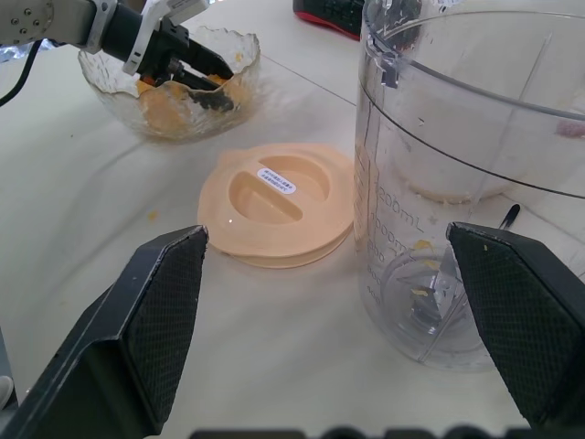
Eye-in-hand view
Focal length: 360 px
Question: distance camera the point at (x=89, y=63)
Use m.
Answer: Roughly 0.381 m.

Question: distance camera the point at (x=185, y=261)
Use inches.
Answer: Roughly 3.3 in.

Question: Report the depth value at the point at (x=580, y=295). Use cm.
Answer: Roughly 6.2 cm.

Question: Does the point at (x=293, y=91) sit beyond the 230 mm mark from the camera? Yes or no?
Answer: Yes.

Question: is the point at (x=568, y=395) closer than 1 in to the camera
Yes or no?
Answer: No.

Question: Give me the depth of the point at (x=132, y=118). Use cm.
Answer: Roughly 35.9 cm.

